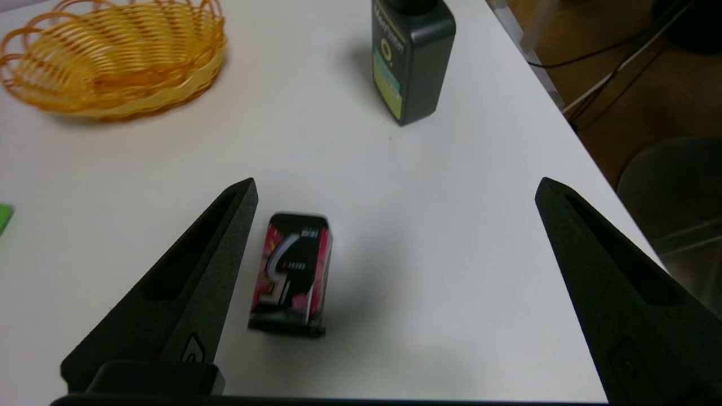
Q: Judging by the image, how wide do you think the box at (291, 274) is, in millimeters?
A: Something like 42 mm.
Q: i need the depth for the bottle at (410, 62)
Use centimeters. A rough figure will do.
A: It's 24 cm away.
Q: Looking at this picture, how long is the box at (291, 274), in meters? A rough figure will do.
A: 0.07 m end to end.
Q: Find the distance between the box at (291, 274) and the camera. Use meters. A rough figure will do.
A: About 0.22 m from the camera.
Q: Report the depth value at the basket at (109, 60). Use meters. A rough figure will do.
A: The camera is 0.33 m from the basket at (109, 60).
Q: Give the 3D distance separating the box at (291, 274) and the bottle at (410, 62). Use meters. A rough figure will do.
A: About 0.15 m, straight-line.
